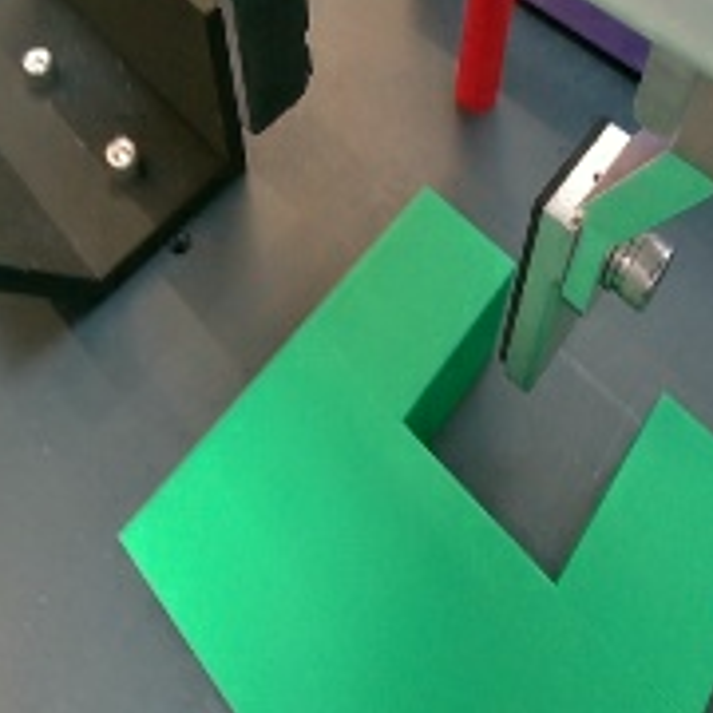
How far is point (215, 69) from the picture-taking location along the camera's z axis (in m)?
0.178

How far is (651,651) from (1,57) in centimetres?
24.6

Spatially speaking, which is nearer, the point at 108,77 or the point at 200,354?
the point at 200,354

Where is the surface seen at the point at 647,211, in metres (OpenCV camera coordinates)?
(0.046, -0.017, 0.096)

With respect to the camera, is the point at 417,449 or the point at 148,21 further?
the point at 148,21

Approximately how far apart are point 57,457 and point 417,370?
9.9 cm

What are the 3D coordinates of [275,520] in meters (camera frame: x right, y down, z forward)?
(-0.017, 0.025, 0.128)

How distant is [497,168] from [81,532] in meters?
0.152

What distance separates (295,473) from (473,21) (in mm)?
131

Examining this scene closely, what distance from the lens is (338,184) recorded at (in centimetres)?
20.5

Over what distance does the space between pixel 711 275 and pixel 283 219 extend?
0.443ft

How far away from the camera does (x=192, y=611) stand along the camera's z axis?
4.72 inches

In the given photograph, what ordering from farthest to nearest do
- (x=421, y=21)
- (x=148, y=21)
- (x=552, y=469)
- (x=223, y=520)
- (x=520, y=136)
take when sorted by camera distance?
(x=421, y=21)
(x=520, y=136)
(x=148, y=21)
(x=552, y=469)
(x=223, y=520)

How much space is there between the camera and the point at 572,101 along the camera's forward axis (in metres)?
0.222

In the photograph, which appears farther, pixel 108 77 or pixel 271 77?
pixel 108 77

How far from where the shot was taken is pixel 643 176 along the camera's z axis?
0.093 metres

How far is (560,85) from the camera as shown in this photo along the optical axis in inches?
8.87

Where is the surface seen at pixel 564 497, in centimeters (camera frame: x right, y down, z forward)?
(5.4, 2.7, 16.1)

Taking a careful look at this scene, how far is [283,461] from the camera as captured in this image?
0.133 metres

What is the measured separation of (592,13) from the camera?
224 mm

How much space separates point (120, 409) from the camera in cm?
17.1

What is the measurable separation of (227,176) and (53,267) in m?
0.059

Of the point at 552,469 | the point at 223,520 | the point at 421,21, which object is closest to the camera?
the point at 223,520
